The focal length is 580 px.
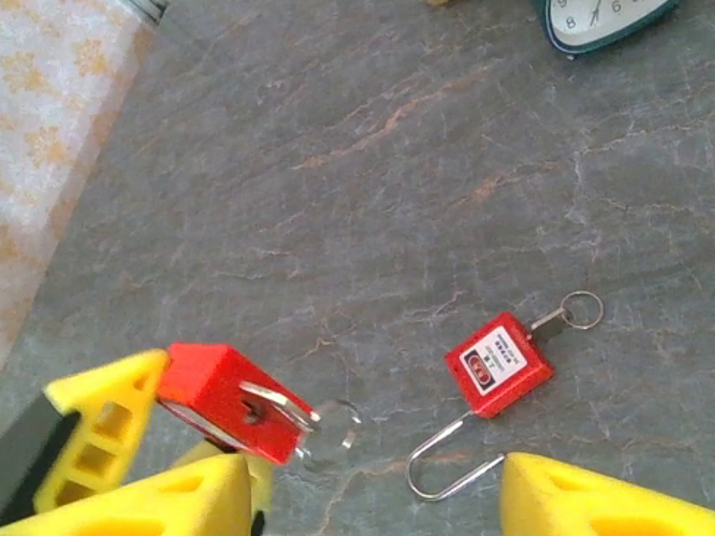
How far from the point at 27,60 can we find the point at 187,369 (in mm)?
722

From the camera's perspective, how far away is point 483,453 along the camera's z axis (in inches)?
12.17

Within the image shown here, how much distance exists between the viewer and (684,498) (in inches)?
9.83

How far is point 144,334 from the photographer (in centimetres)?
52.3

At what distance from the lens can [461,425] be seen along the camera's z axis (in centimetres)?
32.2

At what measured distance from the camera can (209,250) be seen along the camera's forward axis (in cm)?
51.7

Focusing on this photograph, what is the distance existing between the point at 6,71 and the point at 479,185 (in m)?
0.64

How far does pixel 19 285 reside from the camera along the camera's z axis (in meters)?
0.73

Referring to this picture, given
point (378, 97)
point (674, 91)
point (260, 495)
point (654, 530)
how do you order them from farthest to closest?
1. point (378, 97)
2. point (674, 91)
3. point (260, 495)
4. point (654, 530)

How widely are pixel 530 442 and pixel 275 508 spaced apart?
0.17m

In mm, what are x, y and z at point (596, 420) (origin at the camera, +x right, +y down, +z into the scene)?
(120, 76, 283)

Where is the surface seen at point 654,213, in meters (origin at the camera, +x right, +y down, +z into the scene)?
(0.162, -0.030, 0.306)

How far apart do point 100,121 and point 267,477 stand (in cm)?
73.8

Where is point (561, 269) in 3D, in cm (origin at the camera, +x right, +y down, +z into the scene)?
(11.6, 0.1, 32.3)

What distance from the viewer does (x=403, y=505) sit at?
1.060ft

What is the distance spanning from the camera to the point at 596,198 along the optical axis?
1.074 feet

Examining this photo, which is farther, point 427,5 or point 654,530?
point 427,5

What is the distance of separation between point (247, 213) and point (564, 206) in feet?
0.91

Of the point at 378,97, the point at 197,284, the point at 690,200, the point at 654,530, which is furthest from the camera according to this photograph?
the point at 197,284

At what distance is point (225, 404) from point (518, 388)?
0.583 feet

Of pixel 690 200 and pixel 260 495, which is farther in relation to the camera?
pixel 690 200

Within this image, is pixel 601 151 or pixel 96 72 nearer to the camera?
pixel 601 151

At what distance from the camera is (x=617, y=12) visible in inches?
13.37
